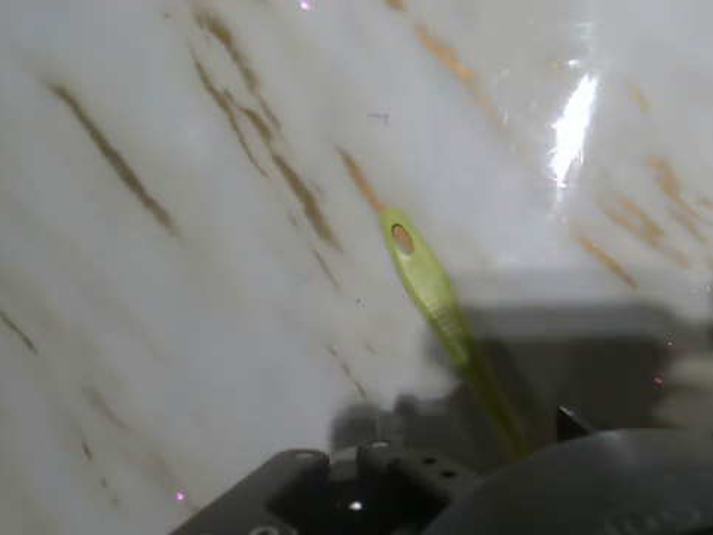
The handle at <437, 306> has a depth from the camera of 28 cm.
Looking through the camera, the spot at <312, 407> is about 29 cm away.
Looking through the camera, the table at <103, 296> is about 31 cm away.
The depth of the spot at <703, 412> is 26 cm.
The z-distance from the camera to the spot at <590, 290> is 27 cm.
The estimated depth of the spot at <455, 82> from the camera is 27 cm.
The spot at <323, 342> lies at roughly 29 cm from the camera.
